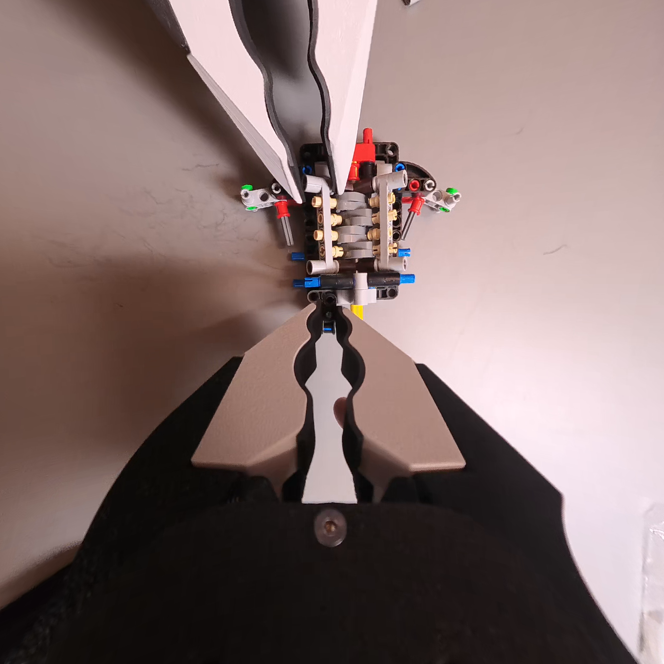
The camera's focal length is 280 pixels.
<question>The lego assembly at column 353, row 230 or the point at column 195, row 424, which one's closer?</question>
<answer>the point at column 195, row 424</answer>
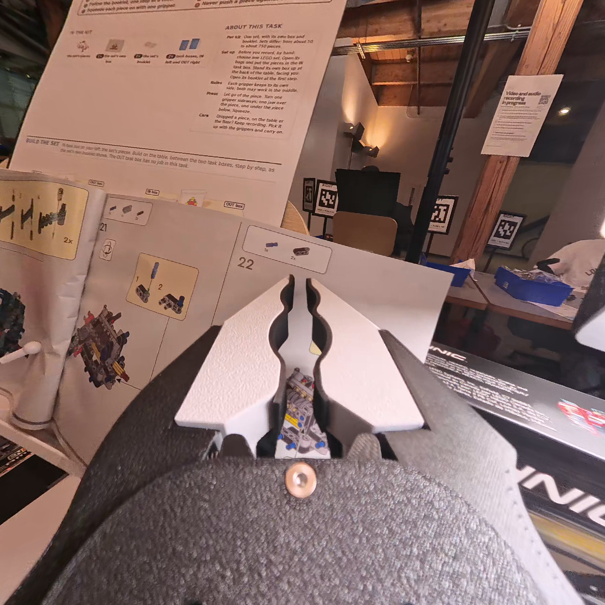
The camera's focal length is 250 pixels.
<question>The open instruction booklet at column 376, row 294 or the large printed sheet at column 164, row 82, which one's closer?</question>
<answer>the open instruction booklet</answer>
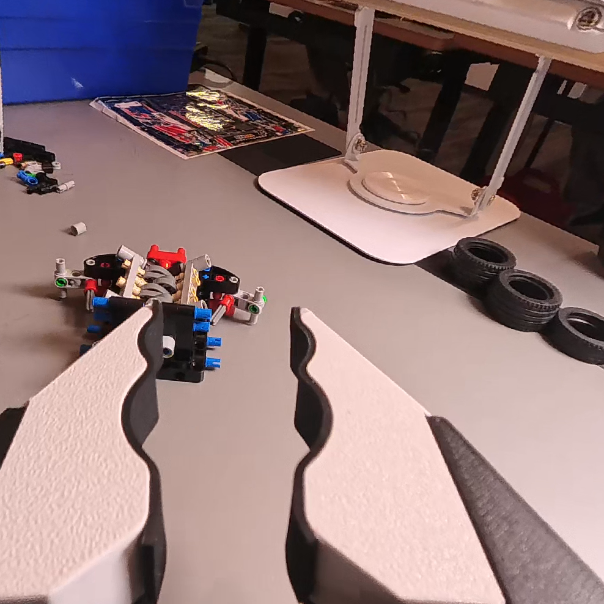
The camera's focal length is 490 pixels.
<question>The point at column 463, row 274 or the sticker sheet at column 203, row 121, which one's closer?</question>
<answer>the point at column 463, row 274</answer>
